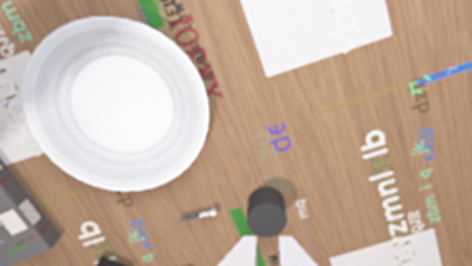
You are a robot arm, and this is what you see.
How far off are the gripper fingertips from the plate near x=115, y=103? Tell me briefly. That's about 268 millimeters.
What direction, left or right, puts the gripper in line with pixel x=225, y=68? Tell me briefly. Left, no doubt.
hmm, the bolt near x=200, y=214... left of my hand or right? Tell me briefly. Left, that's it.
